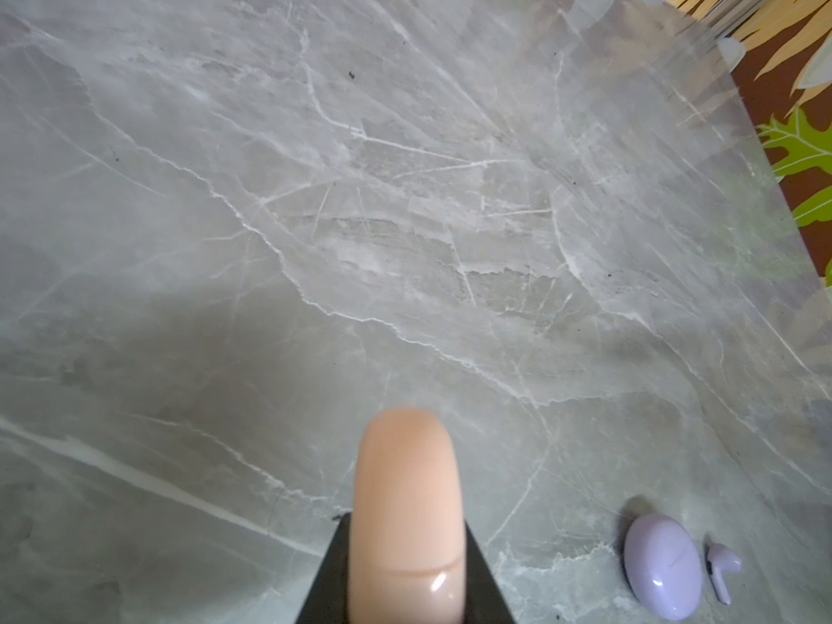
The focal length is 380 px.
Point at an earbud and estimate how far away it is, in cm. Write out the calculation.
Position in the image: (725, 562)
Endpoints: (715, 590), (728, 548)
Size in the image = √((728 - 715)² + (590 - 548)²) = 44 px
Actual size ≈ 2.7 cm
Distance from the camera = focal length × actual size / size in the image = 380 × 2.7 / 44 = 23.3 cm
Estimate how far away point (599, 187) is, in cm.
31.7
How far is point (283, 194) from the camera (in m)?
0.19
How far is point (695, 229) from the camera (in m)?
0.37
